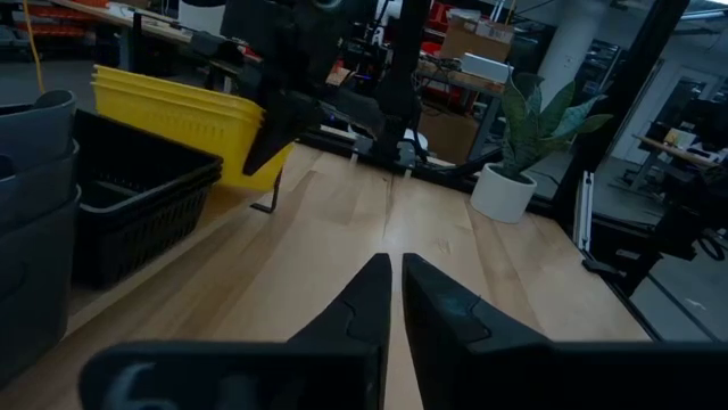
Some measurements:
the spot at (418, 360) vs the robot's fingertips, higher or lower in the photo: lower
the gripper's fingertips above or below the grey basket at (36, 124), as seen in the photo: below
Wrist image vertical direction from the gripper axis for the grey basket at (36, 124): up
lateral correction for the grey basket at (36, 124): left: 0.140 m
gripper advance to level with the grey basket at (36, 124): 0.049 m
